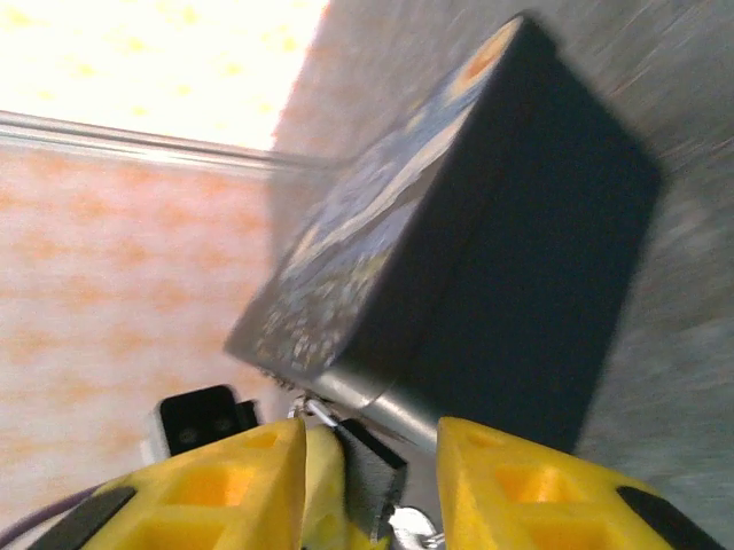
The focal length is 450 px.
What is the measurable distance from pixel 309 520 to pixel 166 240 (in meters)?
0.702

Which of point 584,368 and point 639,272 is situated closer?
point 584,368

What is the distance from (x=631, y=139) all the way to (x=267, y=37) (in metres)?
0.549

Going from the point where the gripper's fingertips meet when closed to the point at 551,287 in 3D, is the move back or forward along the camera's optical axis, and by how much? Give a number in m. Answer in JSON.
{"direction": "forward", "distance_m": 0.030}

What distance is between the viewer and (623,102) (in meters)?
0.174

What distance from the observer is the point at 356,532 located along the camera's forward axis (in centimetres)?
16.0

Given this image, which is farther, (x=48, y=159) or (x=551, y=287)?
(x=48, y=159)

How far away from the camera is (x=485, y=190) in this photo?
115 mm

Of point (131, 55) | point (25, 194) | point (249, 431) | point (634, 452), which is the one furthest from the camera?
point (25, 194)

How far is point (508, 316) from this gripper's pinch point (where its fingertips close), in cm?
4.7

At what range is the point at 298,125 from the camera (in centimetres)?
61.1

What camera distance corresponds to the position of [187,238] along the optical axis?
76.8 cm

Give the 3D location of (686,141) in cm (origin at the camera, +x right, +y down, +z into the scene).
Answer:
(10.8, -4.4, 15.2)

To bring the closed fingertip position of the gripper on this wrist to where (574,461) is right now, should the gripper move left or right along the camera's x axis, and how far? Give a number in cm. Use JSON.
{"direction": "right", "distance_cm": 3.2}

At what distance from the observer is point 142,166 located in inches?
30.24

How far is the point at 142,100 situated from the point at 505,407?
2.457 ft

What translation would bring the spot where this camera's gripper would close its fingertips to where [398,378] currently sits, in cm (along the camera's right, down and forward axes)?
(0.6, -1.2, 0.5)

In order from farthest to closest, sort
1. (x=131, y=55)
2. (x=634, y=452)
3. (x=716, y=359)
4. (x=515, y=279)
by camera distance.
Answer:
1. (x=131, y=55)
2. (x=634, y=452)
3. (x=716, y=359)
4. (x=515, y=279)

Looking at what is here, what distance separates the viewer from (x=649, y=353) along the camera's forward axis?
0.160m

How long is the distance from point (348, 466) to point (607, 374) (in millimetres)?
107

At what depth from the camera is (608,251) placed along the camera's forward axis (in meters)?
0.137

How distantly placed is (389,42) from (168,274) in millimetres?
548

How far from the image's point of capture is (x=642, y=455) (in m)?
0.161

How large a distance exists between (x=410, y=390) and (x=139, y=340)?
2.309ft

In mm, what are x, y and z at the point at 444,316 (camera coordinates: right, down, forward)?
(17, 11, 105)

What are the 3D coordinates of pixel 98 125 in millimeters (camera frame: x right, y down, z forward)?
(-449, -239, 728)
